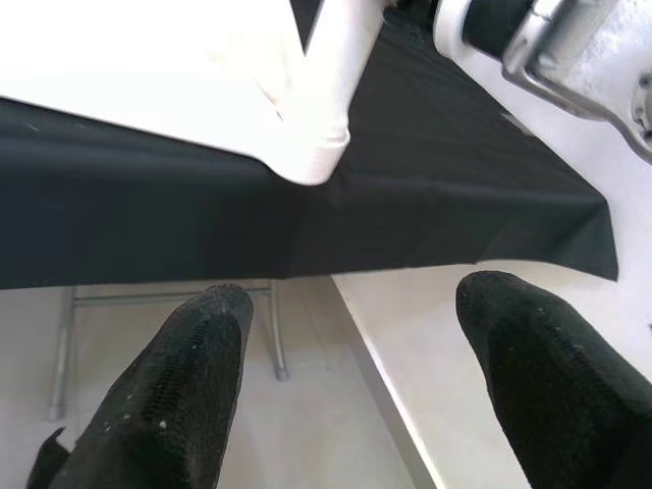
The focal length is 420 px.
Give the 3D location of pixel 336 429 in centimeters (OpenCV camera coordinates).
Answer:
(1.3, 39.4, 88.1)

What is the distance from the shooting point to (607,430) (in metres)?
0.06

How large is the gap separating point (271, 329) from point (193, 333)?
0.93 m

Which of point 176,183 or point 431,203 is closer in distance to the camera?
point 176,183

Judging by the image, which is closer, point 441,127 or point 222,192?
point 222,192

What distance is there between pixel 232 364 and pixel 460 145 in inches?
17.88

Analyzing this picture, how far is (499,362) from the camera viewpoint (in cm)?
8.1

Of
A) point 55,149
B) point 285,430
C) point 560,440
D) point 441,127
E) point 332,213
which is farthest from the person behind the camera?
point 285,430

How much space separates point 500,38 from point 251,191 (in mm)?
161

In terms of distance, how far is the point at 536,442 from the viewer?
7.0 cm

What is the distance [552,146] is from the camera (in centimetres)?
63.1

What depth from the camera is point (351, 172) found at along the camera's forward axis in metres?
0.32

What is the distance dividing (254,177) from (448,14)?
0.14m

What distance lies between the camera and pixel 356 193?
0.31 meters

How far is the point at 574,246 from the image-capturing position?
0.53 metres

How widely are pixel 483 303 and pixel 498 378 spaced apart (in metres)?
0.02

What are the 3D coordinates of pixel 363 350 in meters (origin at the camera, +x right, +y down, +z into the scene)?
(0.078, 0.257, 0.998)

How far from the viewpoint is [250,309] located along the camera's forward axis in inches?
3.97

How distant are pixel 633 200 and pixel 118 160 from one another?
607 millimetres

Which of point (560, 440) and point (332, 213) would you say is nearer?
point (560, 440)

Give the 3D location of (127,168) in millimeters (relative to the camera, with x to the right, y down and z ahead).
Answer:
(-110, -41, 227)

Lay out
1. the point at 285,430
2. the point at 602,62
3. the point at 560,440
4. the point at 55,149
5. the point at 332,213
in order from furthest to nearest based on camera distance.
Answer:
the point at 285,430 > the point at 332,213 > the point at 55,149 > the point at 602,62 > the point at 560,440

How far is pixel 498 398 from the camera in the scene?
3.27 inches
